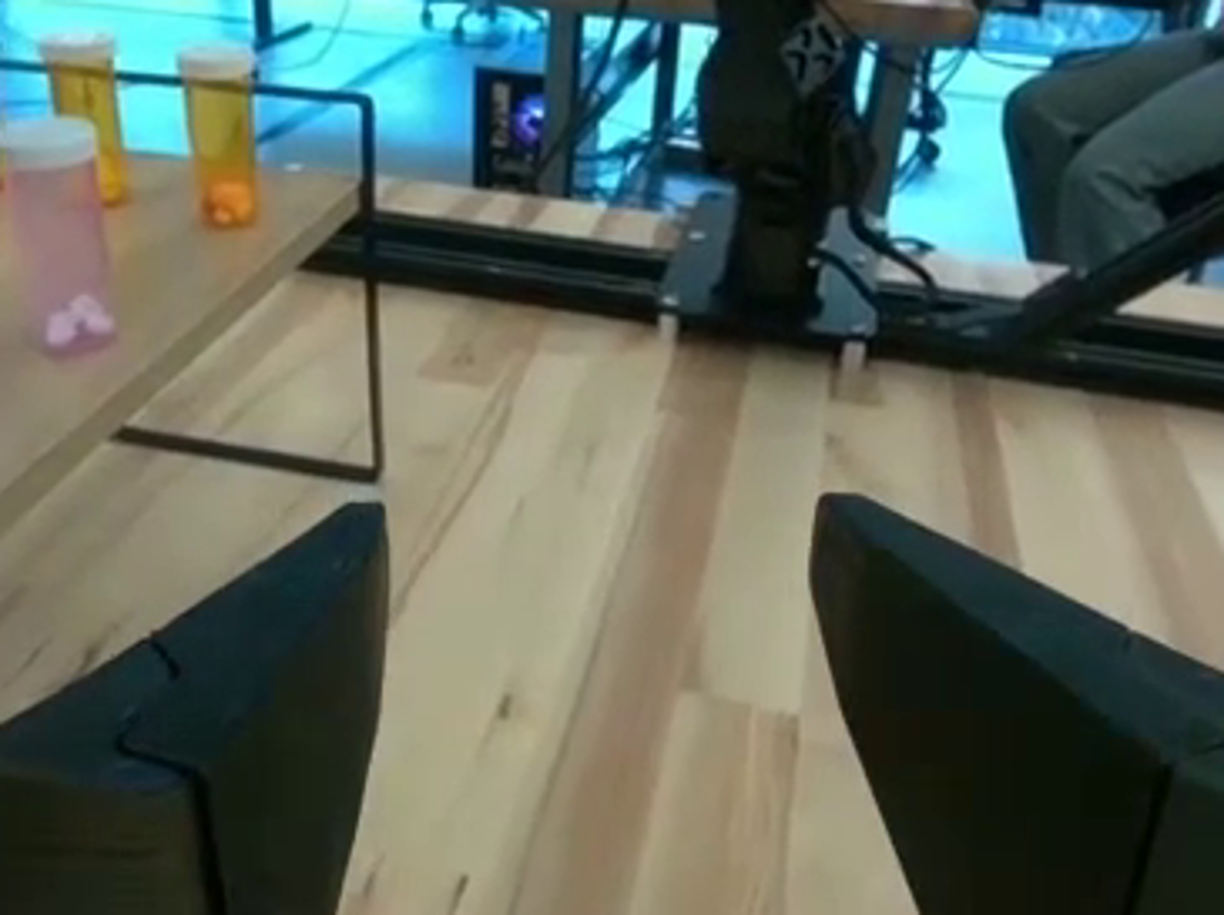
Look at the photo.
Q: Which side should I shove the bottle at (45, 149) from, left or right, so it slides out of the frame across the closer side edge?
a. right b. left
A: a
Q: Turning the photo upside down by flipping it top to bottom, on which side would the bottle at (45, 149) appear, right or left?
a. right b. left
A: b
